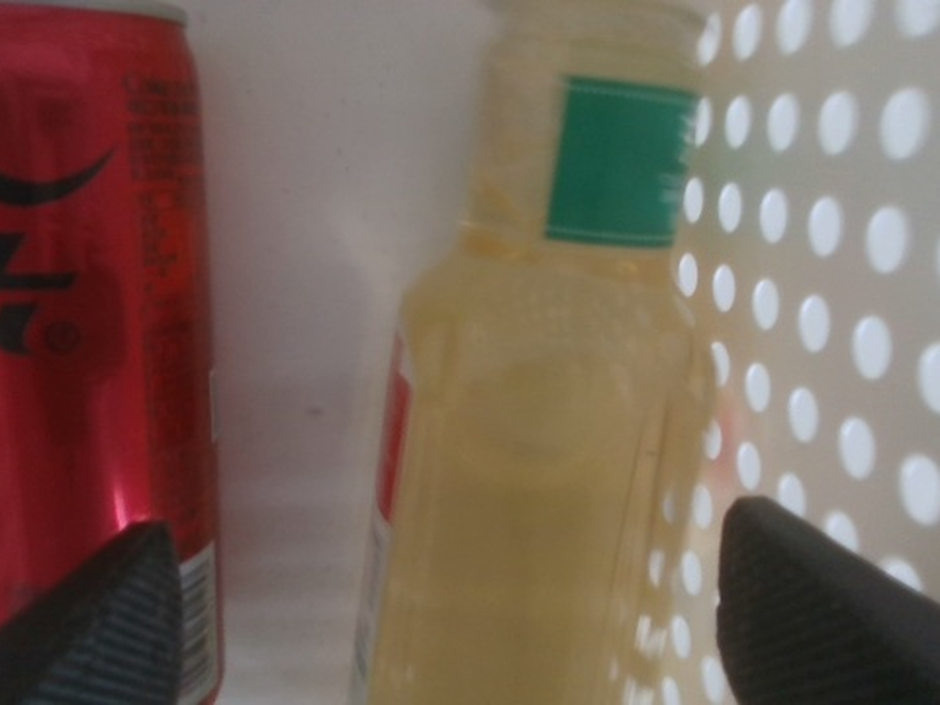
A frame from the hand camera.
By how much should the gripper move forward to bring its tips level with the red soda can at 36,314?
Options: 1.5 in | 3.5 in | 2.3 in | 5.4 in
1.5 in
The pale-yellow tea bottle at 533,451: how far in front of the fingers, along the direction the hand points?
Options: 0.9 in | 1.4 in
1.4 in
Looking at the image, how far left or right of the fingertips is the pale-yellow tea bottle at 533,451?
0.6 in to the right.
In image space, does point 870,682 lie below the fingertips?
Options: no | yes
yes
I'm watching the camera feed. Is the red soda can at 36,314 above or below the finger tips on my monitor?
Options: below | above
above
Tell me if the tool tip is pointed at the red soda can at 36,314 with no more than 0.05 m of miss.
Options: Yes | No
No
